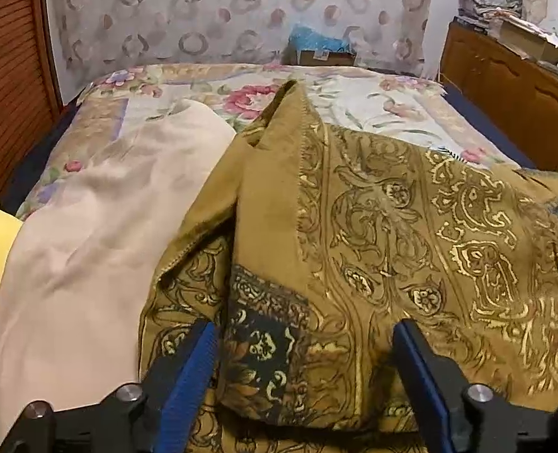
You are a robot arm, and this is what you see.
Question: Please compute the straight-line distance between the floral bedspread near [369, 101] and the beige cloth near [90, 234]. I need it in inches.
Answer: roughly 41.0 in

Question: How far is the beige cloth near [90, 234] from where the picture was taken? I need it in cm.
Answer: roughly 15.7 cm

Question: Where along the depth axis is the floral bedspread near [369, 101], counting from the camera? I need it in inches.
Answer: roughly 40.9 in

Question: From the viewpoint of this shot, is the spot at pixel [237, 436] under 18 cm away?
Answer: yes

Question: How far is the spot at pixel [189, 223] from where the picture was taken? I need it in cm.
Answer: roughly 14.8 cm

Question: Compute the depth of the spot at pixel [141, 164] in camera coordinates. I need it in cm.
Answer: roughly 18.6 cm

